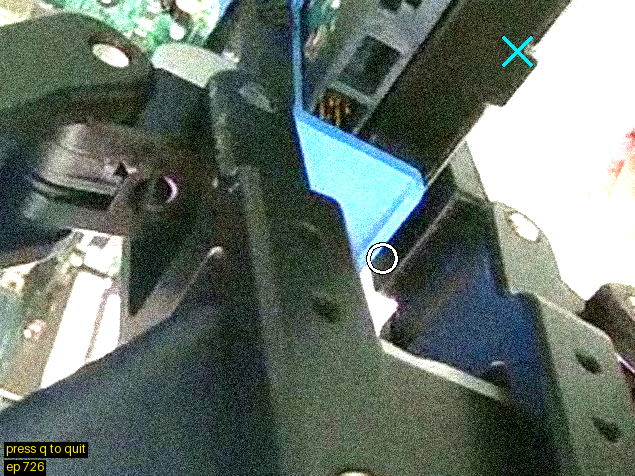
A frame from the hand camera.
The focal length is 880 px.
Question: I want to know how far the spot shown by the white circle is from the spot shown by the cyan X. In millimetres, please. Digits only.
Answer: 39

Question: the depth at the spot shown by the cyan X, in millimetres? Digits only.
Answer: 120

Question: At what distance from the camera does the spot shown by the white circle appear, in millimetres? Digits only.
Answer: 140

